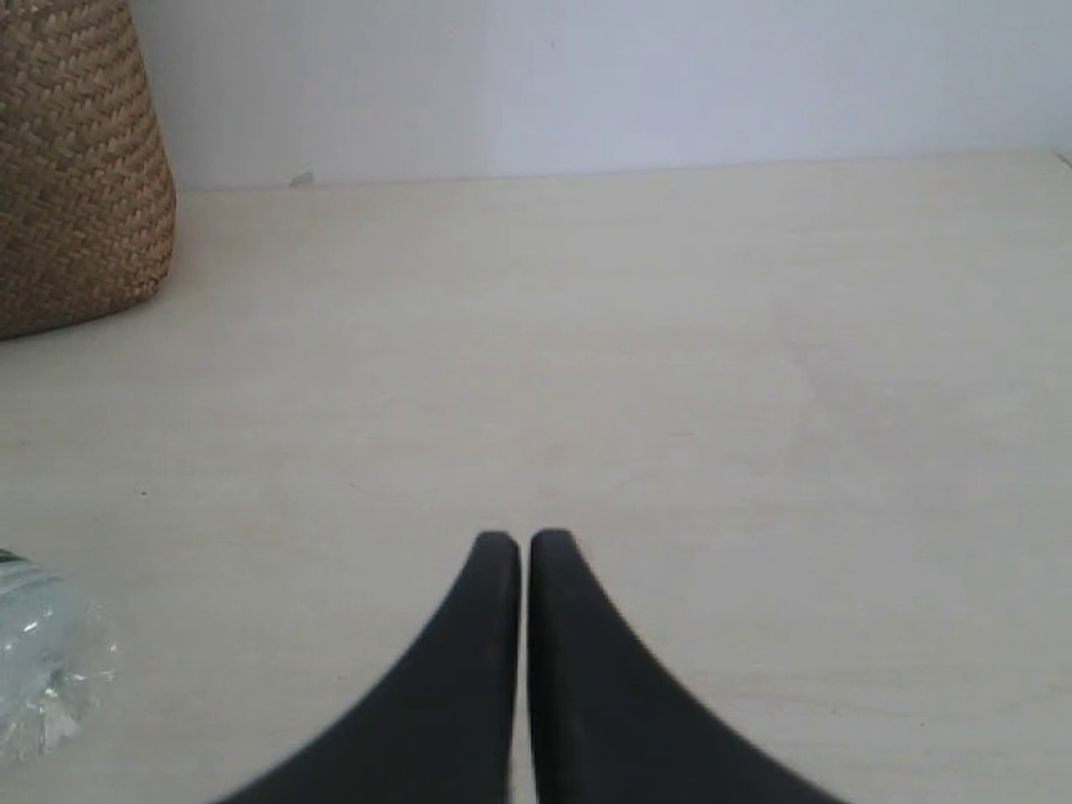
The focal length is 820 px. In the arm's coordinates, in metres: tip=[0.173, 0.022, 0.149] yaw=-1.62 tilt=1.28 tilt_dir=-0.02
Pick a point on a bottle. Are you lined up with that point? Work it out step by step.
Bottle: at (57, 645)
Spot straight below the gripper: below the picture
Gap right in the picture ≈ -0.197 m
Gap up in the picture ≈ 0.119 m
Picture right, in the arm's axes = (cos(yaw), sin(yaw)) = (cos(-1.62), sin(-1.62)) = (-0.049, -0.999)
Picture up, in the arm's axes = (-sin(yaw), cos(yaw)) = (0.999, -0.049)
Move = gap right × picture right + gap up × picture up = -0.197 × (-0.049, -0.999) + 0.119 × (0.999, -0.049) = (0.129, 0.191) m
Goal = tip + move = (0.173, 0.022) + (0.129, 0.191) = (0.302, 0.213) m
Distance to move = √(0.129² + 0.191²) = 0.230 m
Lined up (within 0.02 m)? 0.230 ≥ 0.02, so no
